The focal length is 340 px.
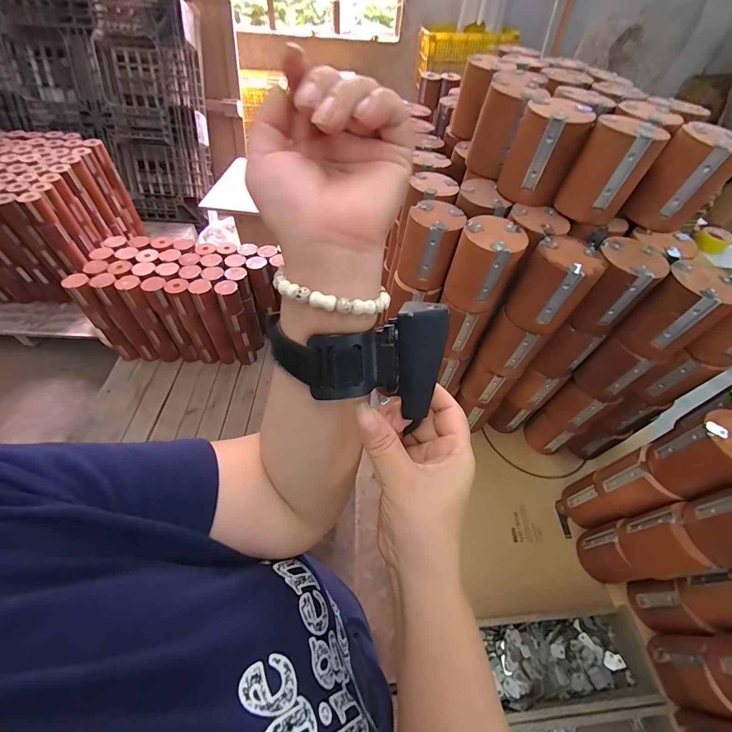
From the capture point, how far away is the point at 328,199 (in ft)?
0.531

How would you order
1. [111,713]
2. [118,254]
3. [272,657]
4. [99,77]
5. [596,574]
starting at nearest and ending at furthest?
1. [111,713]
2. [272,657]
3. [596,574]
4. [118,254]
5. [99,77]

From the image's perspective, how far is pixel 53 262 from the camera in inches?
53.23

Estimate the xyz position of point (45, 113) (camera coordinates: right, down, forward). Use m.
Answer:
(-1.600, -1.261, 1.679)

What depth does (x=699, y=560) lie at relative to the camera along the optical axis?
399mm

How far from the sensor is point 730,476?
1.272 ft

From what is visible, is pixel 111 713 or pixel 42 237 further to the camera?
pixel 42 237

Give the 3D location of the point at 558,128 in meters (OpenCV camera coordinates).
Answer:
(0.220, -0.272, 0.385)

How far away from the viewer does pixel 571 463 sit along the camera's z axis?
2.199ft

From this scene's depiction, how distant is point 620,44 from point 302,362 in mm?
2077

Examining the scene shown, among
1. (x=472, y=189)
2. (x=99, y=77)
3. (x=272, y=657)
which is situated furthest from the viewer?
(x=99, y=77)

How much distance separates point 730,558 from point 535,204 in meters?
0.491

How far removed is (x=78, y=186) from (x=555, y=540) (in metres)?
2.003

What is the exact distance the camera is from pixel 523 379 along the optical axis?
1.850 feet

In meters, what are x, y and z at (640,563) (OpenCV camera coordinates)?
(0.389, 0.281, 0.477)

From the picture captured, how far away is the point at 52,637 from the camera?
0.125m

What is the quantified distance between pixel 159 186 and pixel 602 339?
2396mm

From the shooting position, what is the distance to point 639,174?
0.393 metres

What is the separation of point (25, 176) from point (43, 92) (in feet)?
2.946

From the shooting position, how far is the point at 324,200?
0.163 metres

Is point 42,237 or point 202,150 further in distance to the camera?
point 202,150

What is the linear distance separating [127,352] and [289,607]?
5.158 ft
